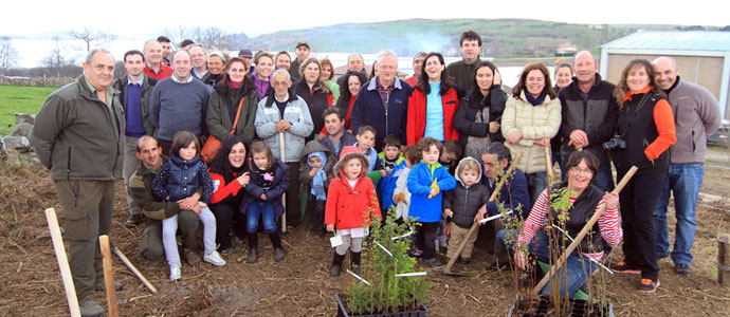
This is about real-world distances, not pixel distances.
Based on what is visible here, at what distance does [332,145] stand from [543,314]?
10.9ft

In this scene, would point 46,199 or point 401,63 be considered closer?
point 46,199

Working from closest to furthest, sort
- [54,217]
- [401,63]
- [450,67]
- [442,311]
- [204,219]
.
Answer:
1. [54,217]
2. [442,311]
3. [204,219]
4. [450,67]
5. [401,63]

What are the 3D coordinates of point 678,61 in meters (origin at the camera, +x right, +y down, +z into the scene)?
(11.17, -3.45, 18.44)

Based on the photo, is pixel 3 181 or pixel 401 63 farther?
pixel 401 63

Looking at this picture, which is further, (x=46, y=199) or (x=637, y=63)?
(x=46, y=199)

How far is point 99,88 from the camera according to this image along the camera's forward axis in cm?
425

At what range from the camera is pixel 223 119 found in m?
6.04

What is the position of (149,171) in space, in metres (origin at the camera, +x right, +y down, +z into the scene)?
(-2.22, 0.14, 5.35)

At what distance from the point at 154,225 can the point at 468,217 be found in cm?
329

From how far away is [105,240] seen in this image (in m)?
3.40

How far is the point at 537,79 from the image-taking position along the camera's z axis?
5387 mm

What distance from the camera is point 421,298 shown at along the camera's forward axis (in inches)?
151

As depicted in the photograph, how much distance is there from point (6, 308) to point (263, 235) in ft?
9.19

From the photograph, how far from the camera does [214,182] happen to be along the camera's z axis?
18.5 ft

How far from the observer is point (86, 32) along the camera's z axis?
3819 centimetres

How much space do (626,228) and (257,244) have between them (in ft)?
12.8

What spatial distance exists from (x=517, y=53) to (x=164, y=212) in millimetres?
80291

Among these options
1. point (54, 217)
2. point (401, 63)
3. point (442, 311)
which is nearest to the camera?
point (54, 217)

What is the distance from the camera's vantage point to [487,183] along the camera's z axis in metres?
5.51

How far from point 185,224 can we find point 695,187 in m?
5.13

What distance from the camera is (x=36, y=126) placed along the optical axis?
3.97 metres

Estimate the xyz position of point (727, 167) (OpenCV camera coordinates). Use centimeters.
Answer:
(832, 21, 1190)
